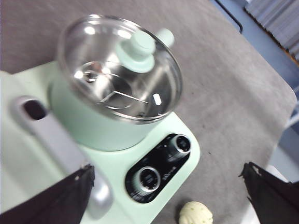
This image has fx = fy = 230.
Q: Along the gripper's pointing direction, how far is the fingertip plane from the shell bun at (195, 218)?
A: Still 0.173 m.
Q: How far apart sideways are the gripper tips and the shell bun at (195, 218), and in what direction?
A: Should be 0.038 m right.
